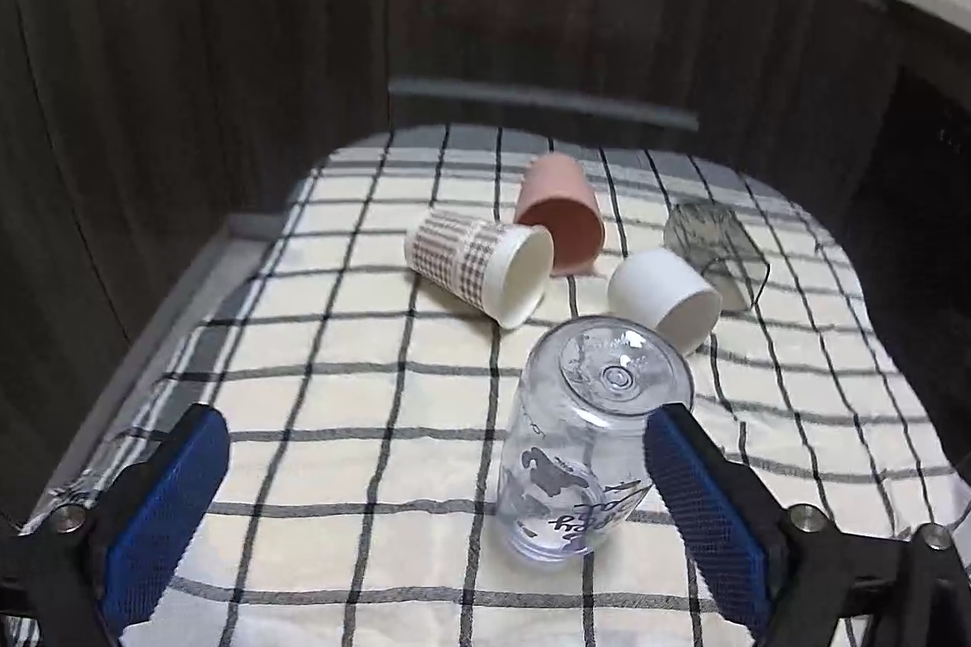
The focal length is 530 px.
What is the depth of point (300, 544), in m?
0.237
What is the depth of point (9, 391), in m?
0.526
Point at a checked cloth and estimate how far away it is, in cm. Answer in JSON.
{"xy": [349, 631], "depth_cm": 20.2}
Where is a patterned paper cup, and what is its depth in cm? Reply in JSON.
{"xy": [497, 265], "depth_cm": 33.7}
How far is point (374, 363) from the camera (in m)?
0.340
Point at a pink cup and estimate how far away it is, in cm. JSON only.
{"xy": [554, 196], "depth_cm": 38.6}
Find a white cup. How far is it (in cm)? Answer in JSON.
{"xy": [659, 293], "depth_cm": 32.1}
